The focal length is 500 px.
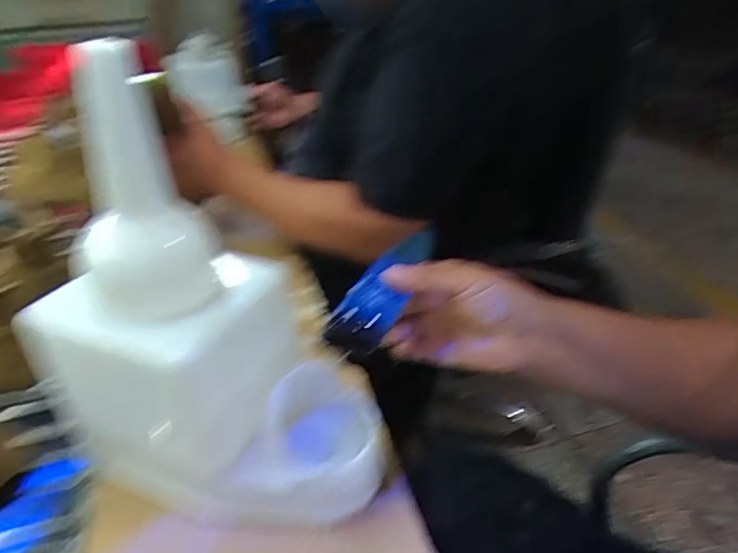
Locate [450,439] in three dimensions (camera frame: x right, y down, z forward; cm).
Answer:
(21.1, 42.3, 128.8)

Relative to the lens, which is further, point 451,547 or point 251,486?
point 451,547

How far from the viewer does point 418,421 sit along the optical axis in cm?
126.5

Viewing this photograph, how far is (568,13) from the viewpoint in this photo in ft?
3.916

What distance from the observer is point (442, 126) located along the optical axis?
0.940 m

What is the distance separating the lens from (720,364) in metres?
0.366

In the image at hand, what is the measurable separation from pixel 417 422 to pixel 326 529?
921mm

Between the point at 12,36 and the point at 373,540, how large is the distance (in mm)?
1691

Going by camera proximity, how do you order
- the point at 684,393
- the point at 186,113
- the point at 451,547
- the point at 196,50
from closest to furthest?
the point at 684,393 < the point at 451,547 < the point at 186,113 < the point at 196,50

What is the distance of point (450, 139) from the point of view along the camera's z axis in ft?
3.227

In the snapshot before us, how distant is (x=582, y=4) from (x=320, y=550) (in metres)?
1.395

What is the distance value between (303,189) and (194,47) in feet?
2.654

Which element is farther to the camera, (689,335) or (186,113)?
(186,113)

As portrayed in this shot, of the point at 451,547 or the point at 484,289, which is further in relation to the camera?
the point at 451,547

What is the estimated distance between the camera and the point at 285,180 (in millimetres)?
680

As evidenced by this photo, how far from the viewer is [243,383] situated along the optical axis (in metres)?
0.367

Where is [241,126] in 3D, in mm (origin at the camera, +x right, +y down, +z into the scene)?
(-313, -369, 1249)

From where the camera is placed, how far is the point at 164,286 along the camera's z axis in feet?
1.170

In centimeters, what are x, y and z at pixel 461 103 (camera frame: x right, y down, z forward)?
(17.3, -32.3, 93.9)

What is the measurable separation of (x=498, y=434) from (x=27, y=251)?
111.9cm

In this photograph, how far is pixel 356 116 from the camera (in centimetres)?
83.6

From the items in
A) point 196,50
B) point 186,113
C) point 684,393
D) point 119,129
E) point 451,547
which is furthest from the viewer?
point 196,50

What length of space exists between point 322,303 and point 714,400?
1.363 ft
